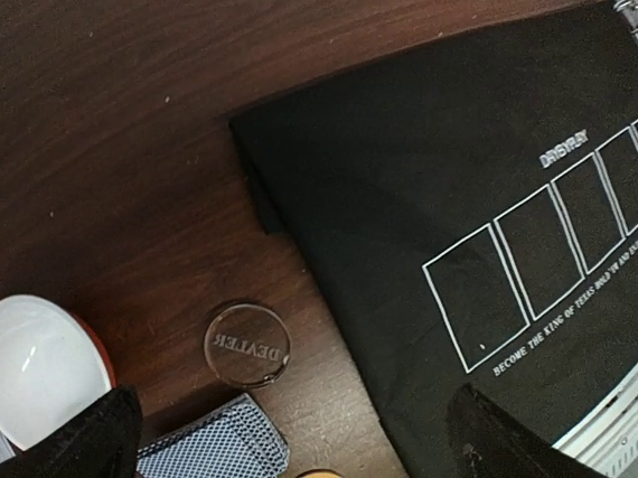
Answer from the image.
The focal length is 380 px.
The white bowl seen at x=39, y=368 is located 0.230 m from the end effector's fingertips.
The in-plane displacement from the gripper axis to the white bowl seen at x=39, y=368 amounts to 0.186 m left and 0.104 m down.
